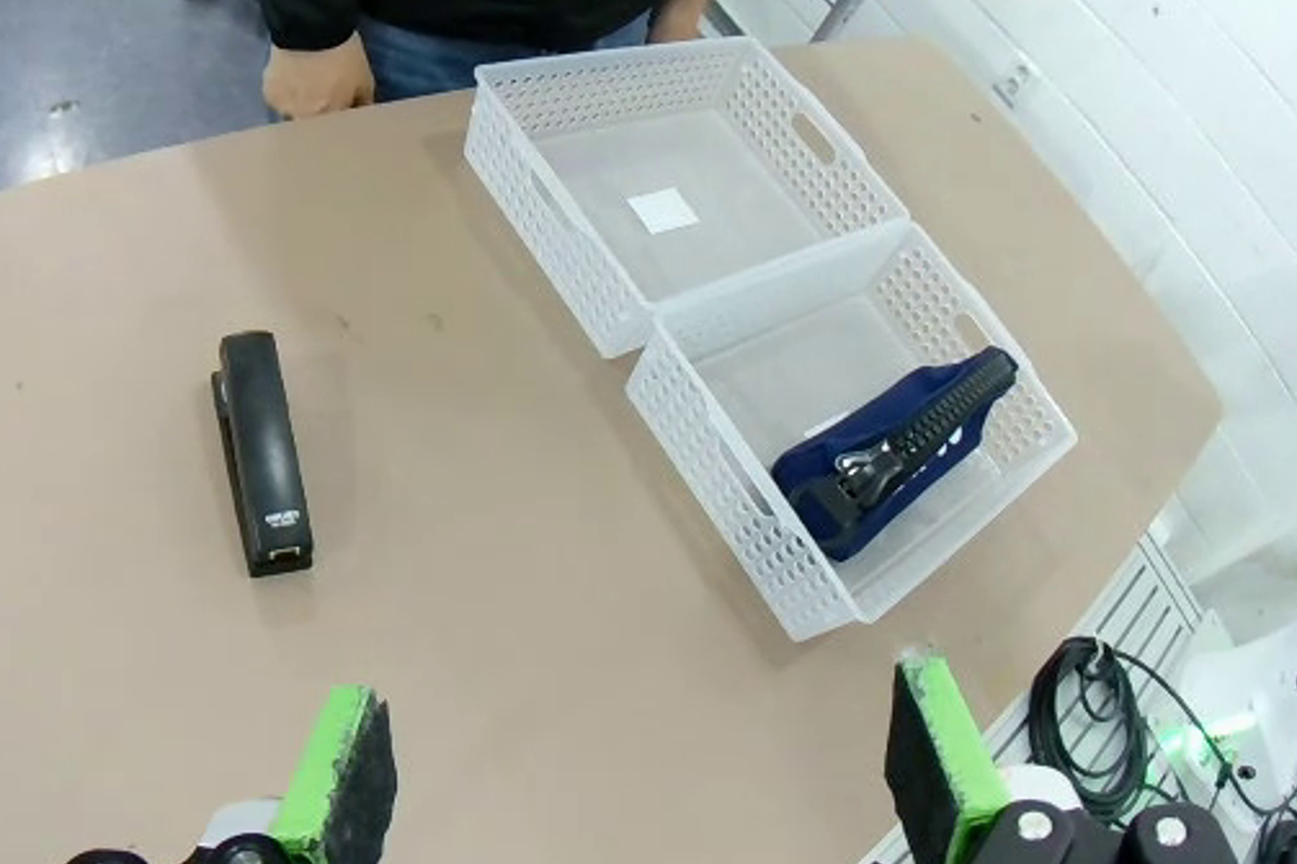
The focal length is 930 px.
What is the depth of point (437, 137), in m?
0.633
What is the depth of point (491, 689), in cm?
45.7
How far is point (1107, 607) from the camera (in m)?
0.885
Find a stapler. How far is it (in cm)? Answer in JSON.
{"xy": [261, 452], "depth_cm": 42.0}
